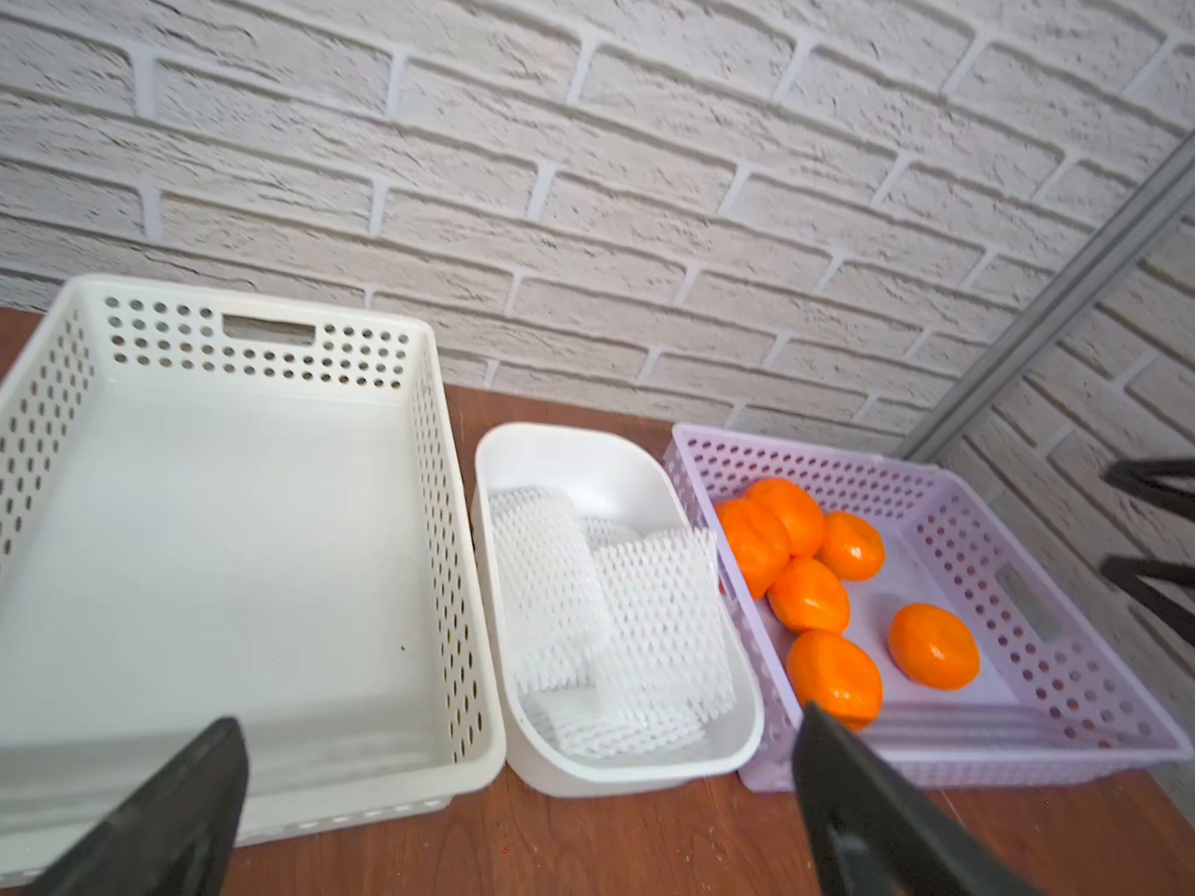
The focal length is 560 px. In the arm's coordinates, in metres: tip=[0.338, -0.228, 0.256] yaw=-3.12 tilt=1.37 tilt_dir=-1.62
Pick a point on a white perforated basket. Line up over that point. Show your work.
White perforated basket: pixel (258, 325)
Spot straight below the gripper: below the image
Gap right in the image ~ -0.169 m
Gap up in the image ~ 0.359 m
Image right, in the arm's axes = (cos(yaw), sin(yaw)) = (cos(-3.12), sin(-3.12)) = (-1.000, -0.022)
Image up, in the arm's axes = (-sin(yaw), cos(yaw)) = (0.022, -1.000)
Move = gap right * image right + gap up * image up = -0.169 * (-1.000, -0.022) + 0.359 * (0.022, -1.000) = (0.177, -0.355) m
Target = tip + move = (0.338, -0.228) + (0.177, -0.355) = (0.515, -0.583) m
Length of the move = sqrt(0.177**2 + (-0.355)**2) = 0.397 m
Already lined up (within 0.02 m)? 0.397 >= 0.02, so no
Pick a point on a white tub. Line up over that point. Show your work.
White tub: pixel (567, 436)
Spot straight below the gripper: below the image
Gap right in the image ~ 0.096 m
Gap up in the image ~ 0.308 m
Image right, in the arm's axes = (cos(yaw), sin(yaw)) = (cos(-3.12), sin(-3.12)) = (-1.000, -0.022)
Image up, in the arm's axes = (-sin(yaw), cos(yaw)) = (0.022, -1.000)
Move = gap right * image right + gap up * image up = 0.096 * (-1.000, -0.022) + 0.308 * (0.022, -1.000) = (-0.089, -0.310) m
Target = tip + move = (0.338, -0.228) + (-0.089, -0.310) = (0.249, -0.538) m
Length of the move = sqrt((-0.089)**2 + (-0.310)**2) = 0.323 m
Already lined up (within 0.02 m)? 0.323 >= 0.02, so no
